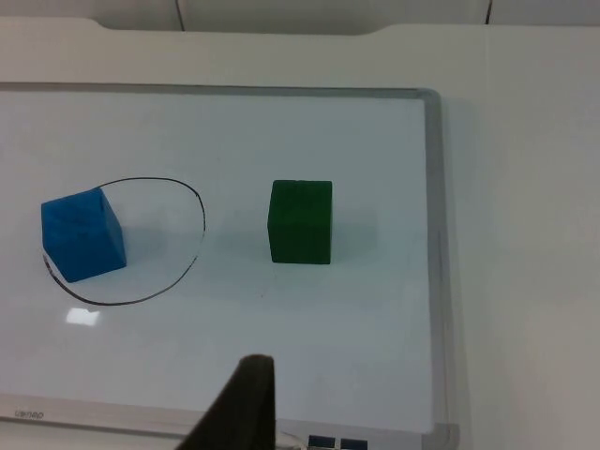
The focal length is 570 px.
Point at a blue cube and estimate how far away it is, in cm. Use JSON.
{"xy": [82, 236], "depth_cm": 43.8}
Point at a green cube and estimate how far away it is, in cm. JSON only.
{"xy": [298, 225], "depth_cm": 42.9}
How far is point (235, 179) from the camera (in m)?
0.54
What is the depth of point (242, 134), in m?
0.58
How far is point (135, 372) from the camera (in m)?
0.42
